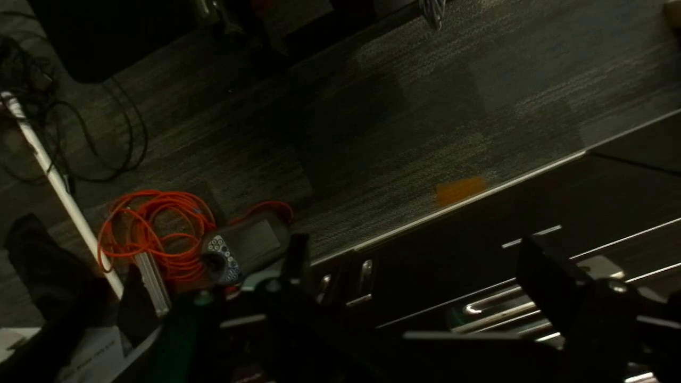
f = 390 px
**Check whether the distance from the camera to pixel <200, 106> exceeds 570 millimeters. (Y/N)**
Y

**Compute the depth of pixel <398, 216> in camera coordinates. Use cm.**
about 114.2 centimeters

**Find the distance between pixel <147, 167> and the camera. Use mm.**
about 1223 millimeters

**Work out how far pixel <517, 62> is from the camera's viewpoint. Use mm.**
about 1003 millimeters

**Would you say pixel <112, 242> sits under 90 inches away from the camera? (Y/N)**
Y

